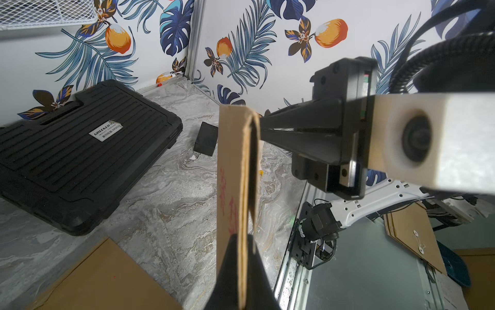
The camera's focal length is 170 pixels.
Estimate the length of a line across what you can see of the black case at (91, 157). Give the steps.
True size ~ 29.0 cm
Edge pixels: (45, 116), (128, 190)
Size in pixels = sqrt((128 - 45)**2 + (190 - 116)**2) = 111 px
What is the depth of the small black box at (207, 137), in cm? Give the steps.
True size ~ 11.1 cm
Edge pixels: (202, 153), (211, 125)
Size in pixels = sqrt((211 - 202)**2 + (153 - 125)**2) = 29 px
Depth = focal length * true size / size in pixels = 170 * 11.1 / 29 = 65.1 cm
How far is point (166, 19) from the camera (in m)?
0.628
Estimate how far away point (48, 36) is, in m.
0.400
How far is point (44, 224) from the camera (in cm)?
36.0
